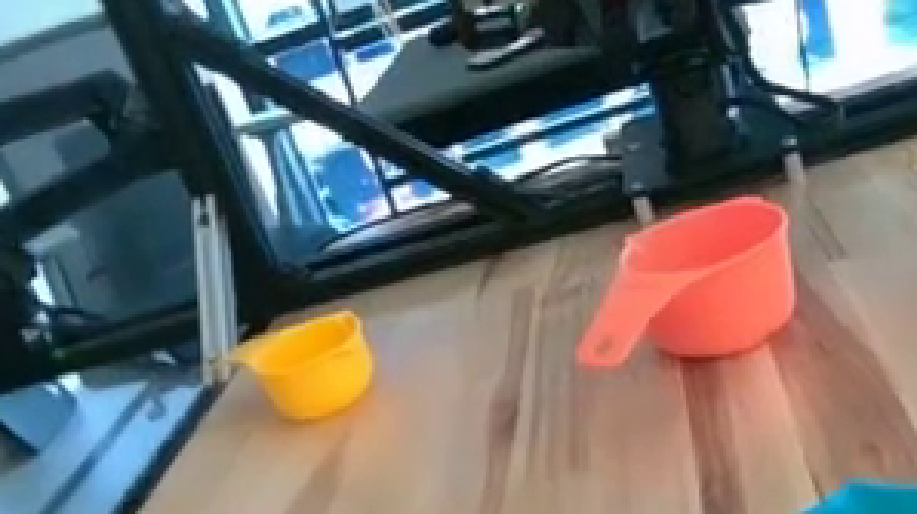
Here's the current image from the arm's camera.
The orange cup at pixel column 703, row 290 measures 3.5 inches across.
